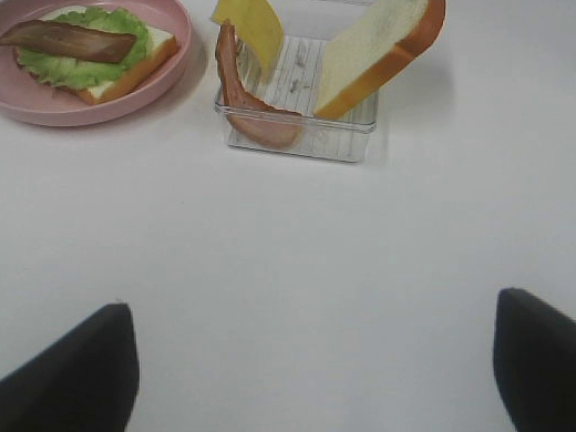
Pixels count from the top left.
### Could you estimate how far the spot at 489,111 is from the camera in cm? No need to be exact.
51 cm

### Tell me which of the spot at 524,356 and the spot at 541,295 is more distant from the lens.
the spot at 541,295

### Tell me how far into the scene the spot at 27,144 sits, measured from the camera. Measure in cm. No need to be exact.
48 cm

